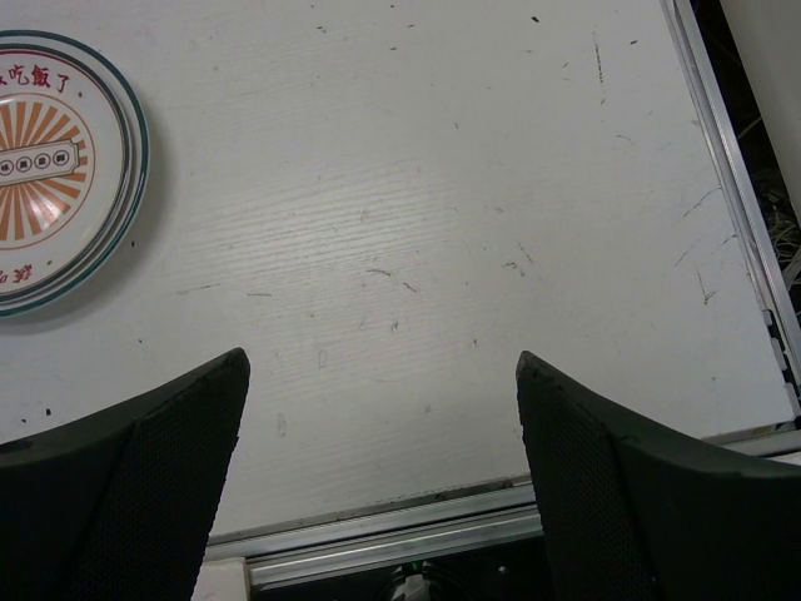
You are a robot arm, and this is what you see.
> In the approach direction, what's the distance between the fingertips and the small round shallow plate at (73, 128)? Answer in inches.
8.6 in
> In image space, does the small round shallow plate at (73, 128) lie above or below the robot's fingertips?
above
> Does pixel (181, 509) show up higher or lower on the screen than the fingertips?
lower
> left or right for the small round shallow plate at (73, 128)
left
